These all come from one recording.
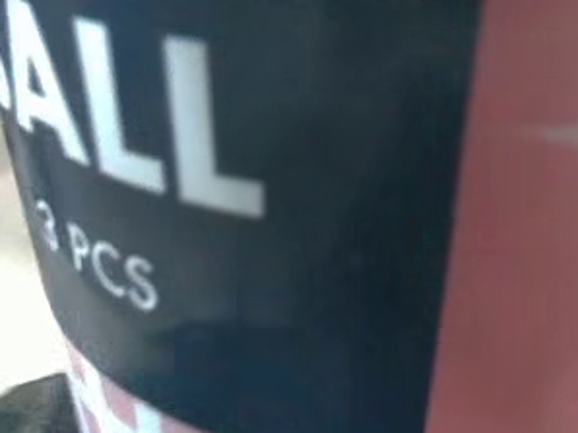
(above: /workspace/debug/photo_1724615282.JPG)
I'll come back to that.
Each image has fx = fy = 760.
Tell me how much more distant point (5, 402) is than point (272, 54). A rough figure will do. Approximately 27 mm
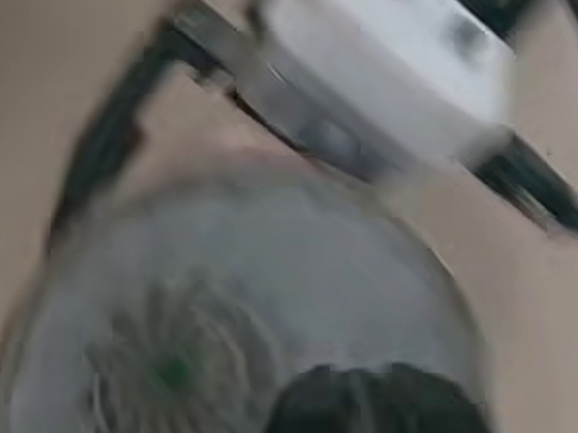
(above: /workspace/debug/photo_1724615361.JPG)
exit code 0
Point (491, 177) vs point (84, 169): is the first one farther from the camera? No
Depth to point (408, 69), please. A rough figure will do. Approximately 130 mm
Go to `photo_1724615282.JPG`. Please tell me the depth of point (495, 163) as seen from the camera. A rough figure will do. Approximately 42 mm
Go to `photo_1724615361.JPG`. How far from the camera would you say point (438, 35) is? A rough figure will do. Approximately 138 mm
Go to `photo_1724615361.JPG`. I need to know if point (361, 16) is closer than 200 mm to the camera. Yes
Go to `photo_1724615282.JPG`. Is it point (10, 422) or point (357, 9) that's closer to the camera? Point (357, 9)
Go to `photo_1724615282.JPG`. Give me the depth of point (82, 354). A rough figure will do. Approximately 56 mm
